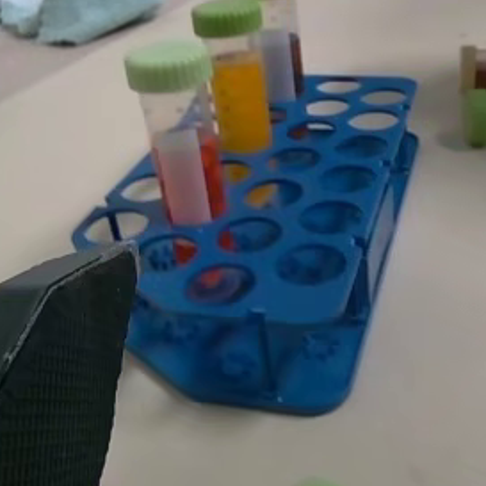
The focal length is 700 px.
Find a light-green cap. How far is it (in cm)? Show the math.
Position in the image: (178, 64)
Endpoints: (127, 71), (210, 62)
Size in the image = sqrt((210 - 127)**2 + (71 - 62)**2) = 83 px
Actual size ~ 3.4 cm
Depth = focal length * actual size / size in the image = 700 * 3.4 / 83 = 28.7 cm
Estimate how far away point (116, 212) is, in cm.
32.6
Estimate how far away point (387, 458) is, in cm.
24.5
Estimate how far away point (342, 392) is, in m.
0.270
